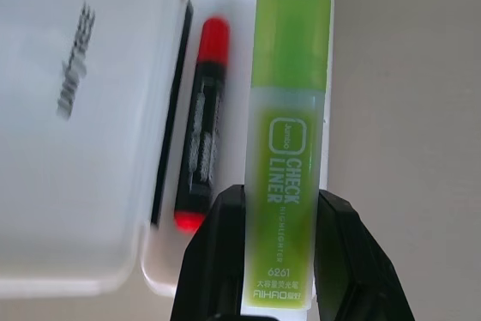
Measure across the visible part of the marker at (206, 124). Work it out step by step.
Physical size ≈ 1.7 cm
Edges: (187, 122), (218, 126)
Size in the image = √((218 - 187)² + (126 - 122)²) = 31 px
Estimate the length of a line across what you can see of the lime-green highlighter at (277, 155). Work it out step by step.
Physical size ≈ 2.3 cm
Edges: (246, 153), (320, 158)
Size in the image = √((320 - 246)² + (158 - 153)²) = 74 px
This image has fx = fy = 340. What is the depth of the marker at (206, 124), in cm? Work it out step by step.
Depth = focal length × physical size / size in the image = 340 × 1.7 / 31 = 18.6 cm
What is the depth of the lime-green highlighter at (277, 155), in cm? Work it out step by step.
Depth = focal length × physical size / size in the image = 340 × 2.3 / 74 = 10.6 cm
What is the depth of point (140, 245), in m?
0.17
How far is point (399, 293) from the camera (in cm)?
7.7
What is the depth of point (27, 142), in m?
0.13
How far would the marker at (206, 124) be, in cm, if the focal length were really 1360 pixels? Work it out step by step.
Depth = focal length × physical size / size in the image = 1360 × 1.7 / 31 = 74.6 cm
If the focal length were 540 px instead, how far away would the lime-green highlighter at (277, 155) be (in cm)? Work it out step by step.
Depth = focal length × physical size / size in the image = 540 × 2.3 / 74 = 16.8 cm
